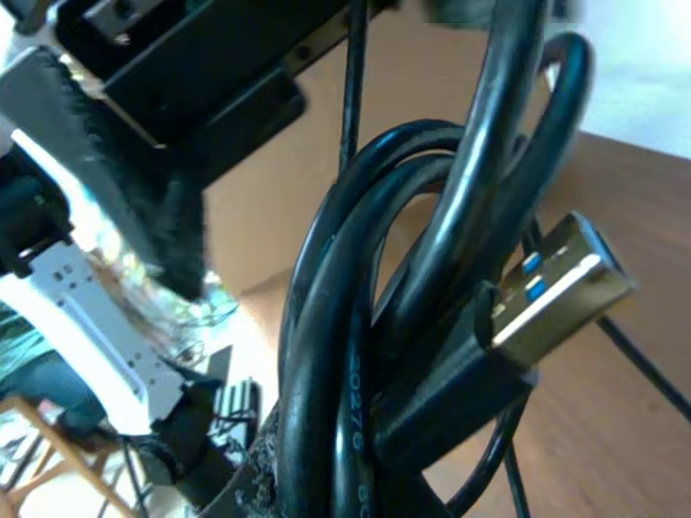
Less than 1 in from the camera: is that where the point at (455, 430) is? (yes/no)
no
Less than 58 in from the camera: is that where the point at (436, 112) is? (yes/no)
yes
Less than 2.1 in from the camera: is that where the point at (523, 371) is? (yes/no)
no
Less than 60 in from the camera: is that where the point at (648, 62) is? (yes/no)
yes
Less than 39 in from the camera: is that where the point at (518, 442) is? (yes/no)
yes
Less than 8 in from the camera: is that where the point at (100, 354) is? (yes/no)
no
